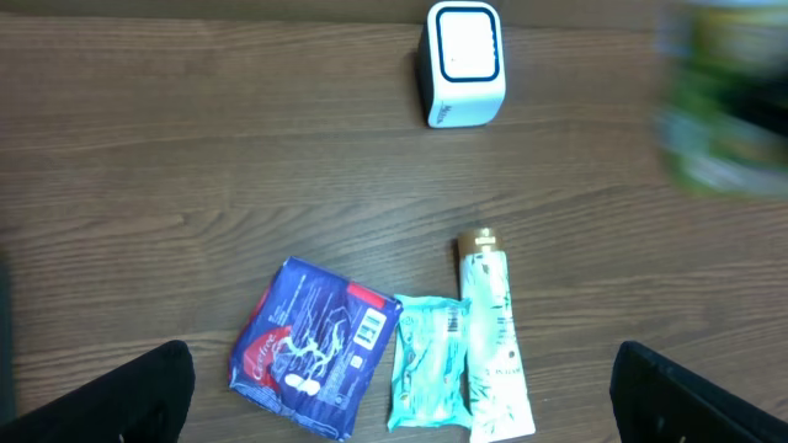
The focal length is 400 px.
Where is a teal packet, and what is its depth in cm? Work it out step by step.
Position in the image: (427, 406)
Endpoints: (394, 363), (464, 363)
Size in pixels = 464 − 394 = 70 px
Actual size ≈ 7.0 cm
Distance = focal length × actual size / size in pixels = 400 × 7.0 / 70 = 40.0 cm
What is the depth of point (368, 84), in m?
0.505
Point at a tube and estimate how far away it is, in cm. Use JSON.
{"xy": [496, 374], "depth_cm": 38.9}
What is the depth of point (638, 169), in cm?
54.0
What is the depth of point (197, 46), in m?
0.479
